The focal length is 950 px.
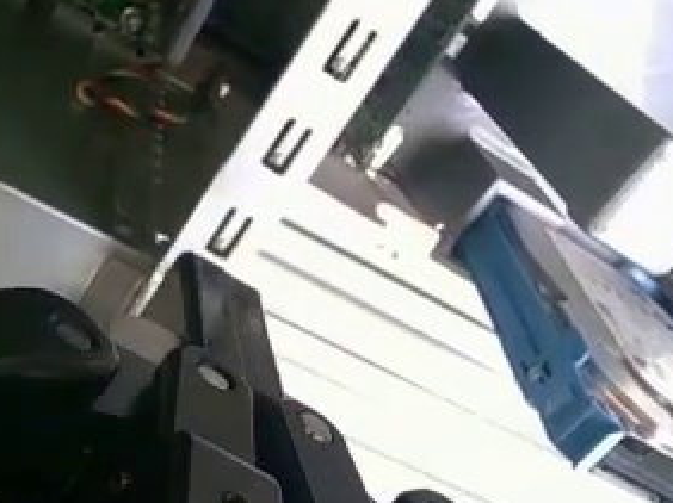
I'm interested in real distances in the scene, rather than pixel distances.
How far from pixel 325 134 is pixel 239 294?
2.03 inches

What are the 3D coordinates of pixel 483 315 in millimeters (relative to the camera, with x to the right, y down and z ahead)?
(62, 29, 426)

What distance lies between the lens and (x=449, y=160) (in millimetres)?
378

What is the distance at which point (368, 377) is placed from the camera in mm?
432

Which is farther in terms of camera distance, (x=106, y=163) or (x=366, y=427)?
(x=366, y=427)

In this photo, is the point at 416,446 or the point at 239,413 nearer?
the point at 239,413

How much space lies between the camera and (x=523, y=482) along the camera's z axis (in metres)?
0.475

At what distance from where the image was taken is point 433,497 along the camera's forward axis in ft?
0.387

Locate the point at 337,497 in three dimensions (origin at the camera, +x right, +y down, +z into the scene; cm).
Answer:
(0.0, 2.8, 10.8)

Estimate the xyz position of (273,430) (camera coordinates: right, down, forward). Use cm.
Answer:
(-0.8, 2.3, 11.9)

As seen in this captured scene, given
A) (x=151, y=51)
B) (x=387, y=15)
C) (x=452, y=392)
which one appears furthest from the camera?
(x=452, y=392)

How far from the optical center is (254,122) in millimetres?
189

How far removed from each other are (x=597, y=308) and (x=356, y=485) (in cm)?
23.3

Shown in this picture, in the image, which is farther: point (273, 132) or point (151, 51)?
point (151, 51)

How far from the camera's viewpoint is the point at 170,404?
10.8 cm

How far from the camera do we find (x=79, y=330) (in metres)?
0.109

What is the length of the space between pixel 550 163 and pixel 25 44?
6.38 inches

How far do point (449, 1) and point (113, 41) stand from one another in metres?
0.120

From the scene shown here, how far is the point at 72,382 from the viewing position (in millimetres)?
104

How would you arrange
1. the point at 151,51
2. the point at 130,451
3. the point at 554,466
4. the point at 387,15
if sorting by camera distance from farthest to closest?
the point at 554,466, the point at 151,51, the point at 387,15, the point at 130,451

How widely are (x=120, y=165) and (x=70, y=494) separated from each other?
153mm

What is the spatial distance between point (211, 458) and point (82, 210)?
13.2 centimetres

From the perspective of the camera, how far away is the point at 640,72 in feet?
1.238
